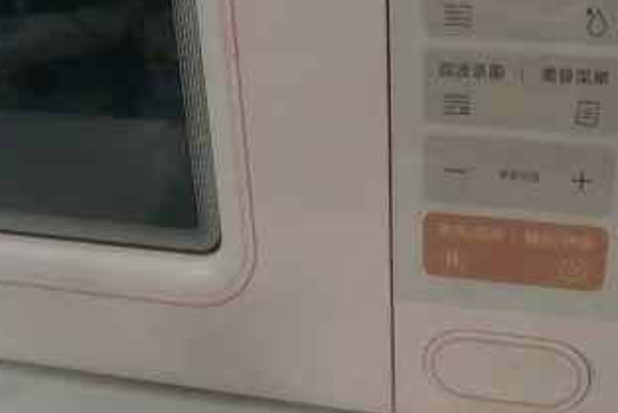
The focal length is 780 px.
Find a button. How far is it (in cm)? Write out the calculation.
Pixel: (514, 370)
Edges: (424, 360), (589, 379)
Span in the image = √((589 - 424)² + (379 - 360)²) = 166 px
Physical span ≈ 5.7 cm
Distance = focal length × physical span / span in the image = 780 × 5.7 / 166 = 26.8 cm
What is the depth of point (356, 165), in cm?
24.8
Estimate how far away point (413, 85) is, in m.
0.233
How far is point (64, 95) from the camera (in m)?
0.269
